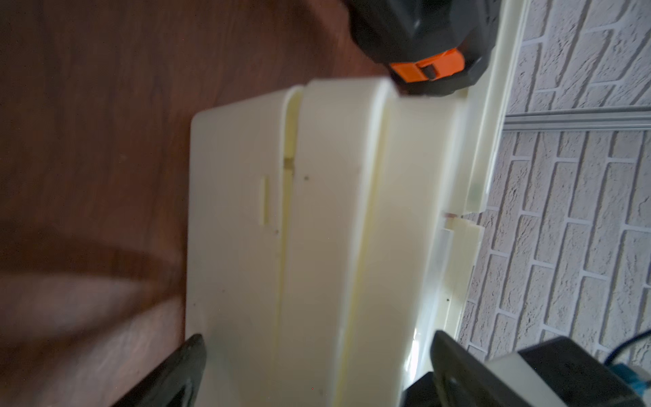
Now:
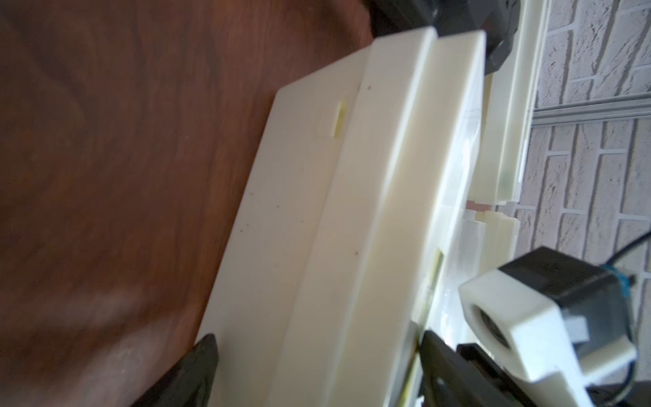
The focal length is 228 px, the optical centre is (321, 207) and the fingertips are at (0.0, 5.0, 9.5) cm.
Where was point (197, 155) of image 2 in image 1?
[139, 177]
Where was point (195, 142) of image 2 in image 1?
[135, 163]
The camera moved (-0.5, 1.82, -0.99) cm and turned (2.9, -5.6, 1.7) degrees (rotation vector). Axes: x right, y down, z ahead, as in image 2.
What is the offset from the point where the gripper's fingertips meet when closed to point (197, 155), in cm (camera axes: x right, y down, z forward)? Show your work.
In image 1: (139, 177)
Lens distortion: small
Corrected for the turn = (139, 177) rotated by (-2.9, 5.6, -1.7) degrees = (173, 195)
Shift in y = 195 − 155 = 40 px
Pixels from centre = 195 − 207 = -12 px
Depth = (focal length × move down − pixels from centre × move ahead) ÷ shift = (228 × 1.82 − (-12) × (-0.99)) ÷ 40 = (414.96 − 11.88) ÷ 40 = 403.08 ÷ 40 = 10.1 cm
Right of the camera = (x − centre x) × depth ÷ focal length = (197 − 321) × 10.1 ÷ 228 = -5.5 cm
Down from the camera = (y − centre y) × depth ÷ focal length = (155 − 207) × 10.1 ÷ 228 = -2.3 cm
From the fingertips = (right, down, depth) − fingertips = (-5.5, -2.3, 10.1) − (0.0, 5.0, 9.5) = (-5.5, -7.3, 0.6) cm
Would closing now pinch that exact spot? no
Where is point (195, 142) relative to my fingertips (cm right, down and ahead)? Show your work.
In image 1: (135, 163)
Lens distortion: small
Corrected for the turn = (135, 163) rotated by (-2.9, 5.6, -1.7) degrees = (170, 182)
Shift in y = 182 − 142 = 40 px
Pixels from centre = 182 − 207 = -25 px
Depth = (focal length × move down − pixels from centre × move ahead) ÷ shift = (228 × 1.82 − (-25) × (-0.99)) ÷ 40 = (414.96 − 24.75) ÷ 40 = 390.21 ÷ 40 = 9.8 cm
Right of the camera ≈ -5.4 cm
Down from the camera ≈ -2.6 cm
From the fingertips = (right, down, depth) − fingertips = (-5.4, -2.6, 9.8) − (0.0, 5.0, 9.5) = (-5.4, -7.6, 0.3) cm
Would closing now pinch that exact spot? no
